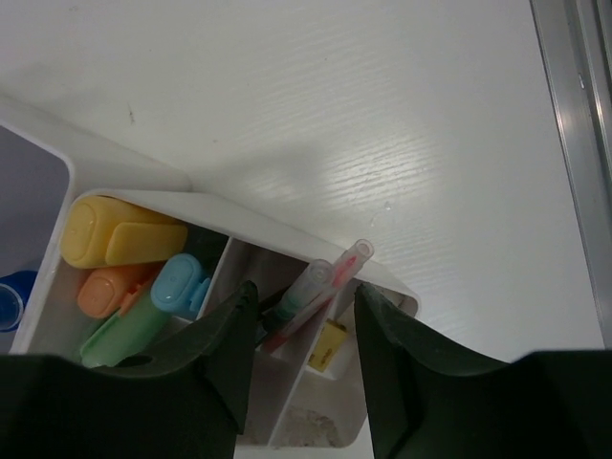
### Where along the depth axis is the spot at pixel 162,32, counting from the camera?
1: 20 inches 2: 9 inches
2: 9 inches

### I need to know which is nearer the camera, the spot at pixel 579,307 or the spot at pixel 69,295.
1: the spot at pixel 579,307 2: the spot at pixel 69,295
2: the spot at pixel 69,295

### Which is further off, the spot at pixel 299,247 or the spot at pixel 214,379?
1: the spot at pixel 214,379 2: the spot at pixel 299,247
2: the spot at pixel 299,247

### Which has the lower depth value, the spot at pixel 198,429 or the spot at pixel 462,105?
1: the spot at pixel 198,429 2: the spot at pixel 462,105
1: the spot at pixel 198,429

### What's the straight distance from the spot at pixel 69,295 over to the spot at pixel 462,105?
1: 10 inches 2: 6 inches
1: 10 inches

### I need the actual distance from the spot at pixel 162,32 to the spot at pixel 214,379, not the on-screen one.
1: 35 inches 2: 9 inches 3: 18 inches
2: 9 inches

